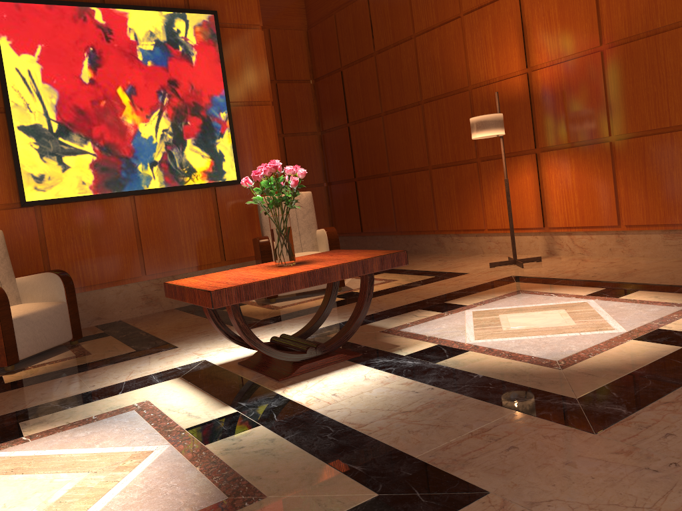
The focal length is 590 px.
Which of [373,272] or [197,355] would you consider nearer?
[373,272]

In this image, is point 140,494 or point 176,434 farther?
point 176,434

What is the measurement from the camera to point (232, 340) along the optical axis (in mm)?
3268

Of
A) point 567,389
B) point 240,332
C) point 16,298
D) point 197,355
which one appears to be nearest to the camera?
point 567,389

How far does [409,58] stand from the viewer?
23.8 ft

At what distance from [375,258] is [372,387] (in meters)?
0.75

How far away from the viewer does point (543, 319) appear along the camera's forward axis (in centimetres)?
351

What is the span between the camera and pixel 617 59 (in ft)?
16.7

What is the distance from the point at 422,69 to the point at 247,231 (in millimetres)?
2924

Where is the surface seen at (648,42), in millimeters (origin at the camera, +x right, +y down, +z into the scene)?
(2525, -1554, 4849)

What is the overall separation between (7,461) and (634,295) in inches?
142

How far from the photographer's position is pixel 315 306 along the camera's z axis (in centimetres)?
488

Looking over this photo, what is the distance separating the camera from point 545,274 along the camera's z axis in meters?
4.97

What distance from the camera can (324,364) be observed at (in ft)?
10.2

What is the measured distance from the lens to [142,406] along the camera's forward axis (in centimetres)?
285

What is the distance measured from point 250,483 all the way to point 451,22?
19.2 ft

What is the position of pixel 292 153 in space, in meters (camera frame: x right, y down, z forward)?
(-0.74, -1.19, 8.90)

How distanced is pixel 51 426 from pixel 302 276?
1.35 meters

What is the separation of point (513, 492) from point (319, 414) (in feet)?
3.19

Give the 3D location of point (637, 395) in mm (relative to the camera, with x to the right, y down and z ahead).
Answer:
(1115, 617, 2223)

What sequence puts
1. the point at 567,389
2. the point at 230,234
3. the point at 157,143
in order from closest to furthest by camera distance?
the point at 567,389, the point at 157,143, the point at 230,234

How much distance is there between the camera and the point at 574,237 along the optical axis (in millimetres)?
5750

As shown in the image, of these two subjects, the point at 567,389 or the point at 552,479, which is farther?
the point at 567,389
